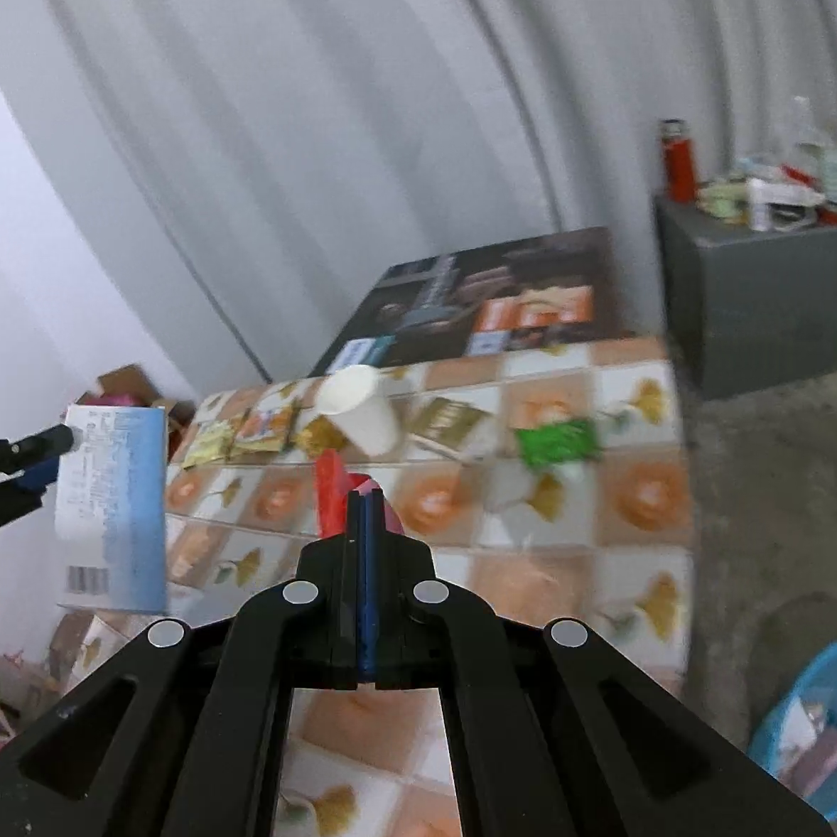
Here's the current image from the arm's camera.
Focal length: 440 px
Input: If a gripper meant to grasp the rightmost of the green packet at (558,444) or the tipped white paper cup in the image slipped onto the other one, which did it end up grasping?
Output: the tipped white paper cup
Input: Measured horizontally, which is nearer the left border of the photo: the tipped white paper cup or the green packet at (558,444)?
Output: the tipped white paper cup
